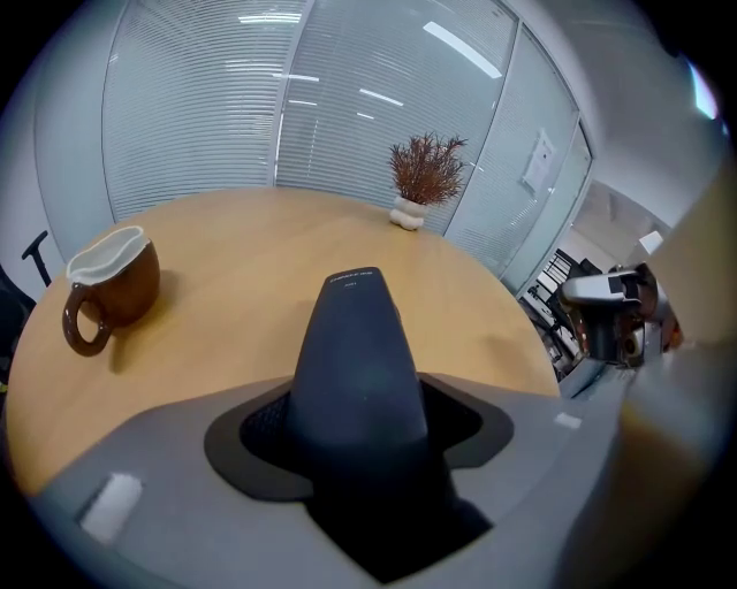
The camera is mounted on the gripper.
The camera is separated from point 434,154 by 33cm.
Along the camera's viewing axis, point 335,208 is 48cm out.
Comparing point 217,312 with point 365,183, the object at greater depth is point 365,183.
